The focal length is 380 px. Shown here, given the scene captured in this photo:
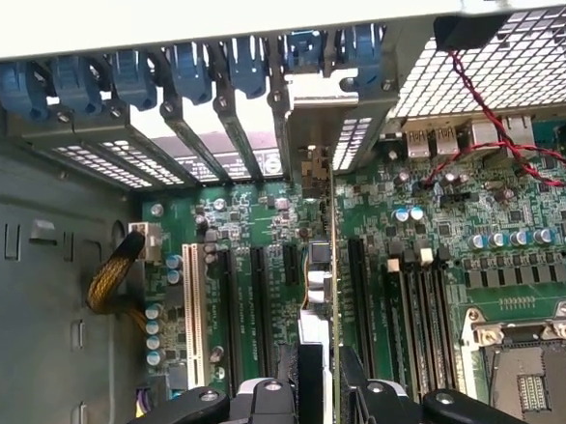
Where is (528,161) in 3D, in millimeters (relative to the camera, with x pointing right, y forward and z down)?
(159, 242, -32)

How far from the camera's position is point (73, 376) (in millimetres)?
176

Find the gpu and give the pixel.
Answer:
[320,277]

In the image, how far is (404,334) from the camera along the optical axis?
0.756 ft

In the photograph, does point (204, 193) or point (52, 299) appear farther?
point (204, 193)

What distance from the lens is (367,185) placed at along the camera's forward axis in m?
0.25

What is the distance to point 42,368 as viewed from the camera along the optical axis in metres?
0.15

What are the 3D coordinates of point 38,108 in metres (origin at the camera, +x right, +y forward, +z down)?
(-0.088, 0.136, -0.037)

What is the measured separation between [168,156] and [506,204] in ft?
0.68

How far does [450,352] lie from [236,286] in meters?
0.14

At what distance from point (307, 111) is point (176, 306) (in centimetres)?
15.5

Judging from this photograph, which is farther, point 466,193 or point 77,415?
point 466,193

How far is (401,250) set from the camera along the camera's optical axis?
23.5 centimetres

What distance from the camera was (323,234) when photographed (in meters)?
0.24

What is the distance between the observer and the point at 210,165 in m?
0.21

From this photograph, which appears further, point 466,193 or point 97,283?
point 466,193

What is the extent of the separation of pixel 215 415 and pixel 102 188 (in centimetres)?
16.4

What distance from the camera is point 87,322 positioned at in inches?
7.52
